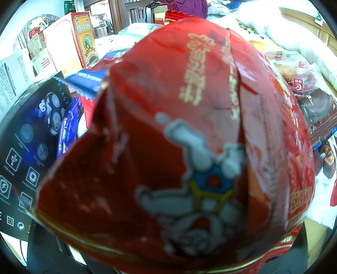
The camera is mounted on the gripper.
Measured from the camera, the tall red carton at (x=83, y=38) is 15.5 cm away.
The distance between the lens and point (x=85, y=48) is 17.0 cm.
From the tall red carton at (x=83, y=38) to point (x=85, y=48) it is 2.4 cm.
